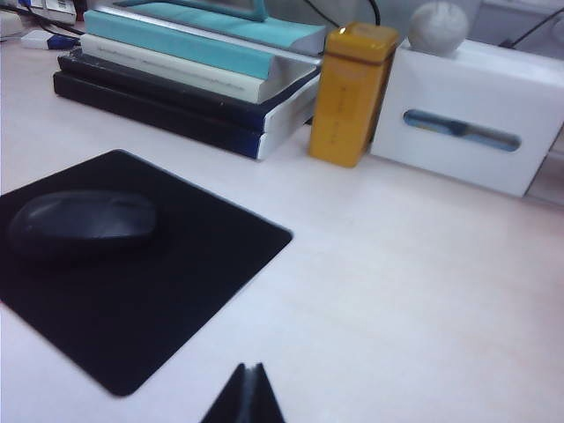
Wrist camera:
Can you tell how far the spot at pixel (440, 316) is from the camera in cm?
About 29.0 centimetres

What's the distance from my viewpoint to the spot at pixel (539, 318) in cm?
About 30.0 centimetres

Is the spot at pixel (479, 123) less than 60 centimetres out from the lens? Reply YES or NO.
YES

